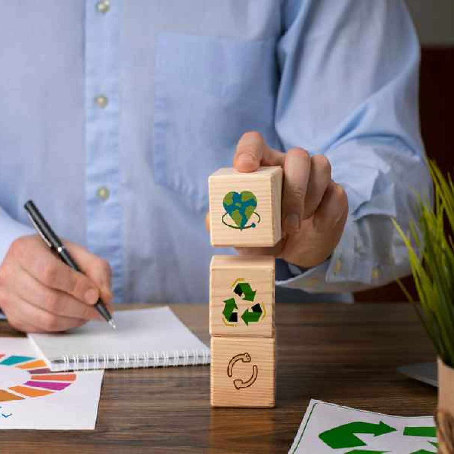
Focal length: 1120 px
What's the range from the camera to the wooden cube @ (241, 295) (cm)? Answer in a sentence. Measured from the camera, the wooden cube @ (241, 295) is 80.9 centimeters away.
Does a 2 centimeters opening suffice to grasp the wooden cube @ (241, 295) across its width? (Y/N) N
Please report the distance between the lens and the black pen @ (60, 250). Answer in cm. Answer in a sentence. The black pen @ (60, 250) is at a depth of 102.4 centimeters.
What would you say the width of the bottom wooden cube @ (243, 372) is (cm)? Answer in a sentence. The bottom wooden cube @ (243, 372) is roughly 5.0 centimeters across.
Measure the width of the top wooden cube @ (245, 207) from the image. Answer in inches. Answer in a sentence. The width of the top wooden cube @ (245, 207) is 2.1 inches.
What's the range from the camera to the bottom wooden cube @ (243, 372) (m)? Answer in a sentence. The bottom wooden cube @ (243, 372) sits 0.825 meters from the camera.
